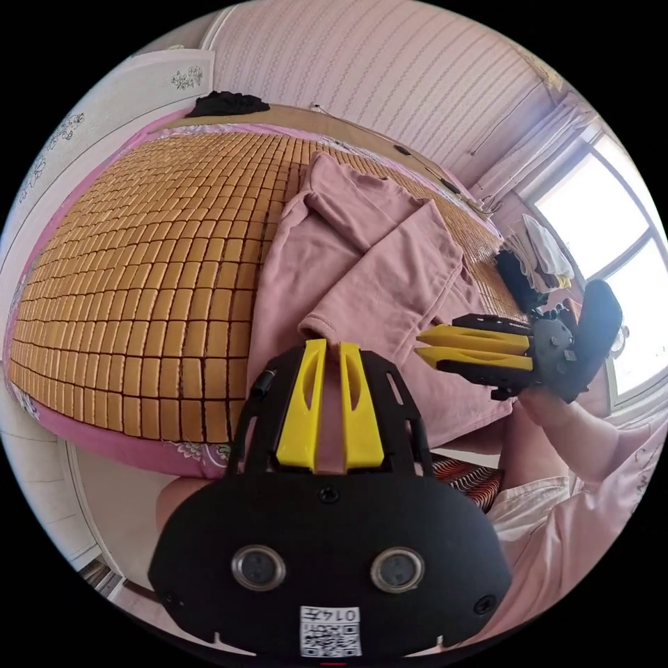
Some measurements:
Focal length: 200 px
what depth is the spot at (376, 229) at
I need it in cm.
roughly 32.2 cm

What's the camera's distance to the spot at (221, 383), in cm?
roughly 16.9 cm

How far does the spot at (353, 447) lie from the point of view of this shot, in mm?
roughly 65 mm

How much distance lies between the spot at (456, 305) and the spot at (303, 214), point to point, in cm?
roughly 33.4 cm

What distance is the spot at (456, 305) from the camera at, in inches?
roughly 13.9 in

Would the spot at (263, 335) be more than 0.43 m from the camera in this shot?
no

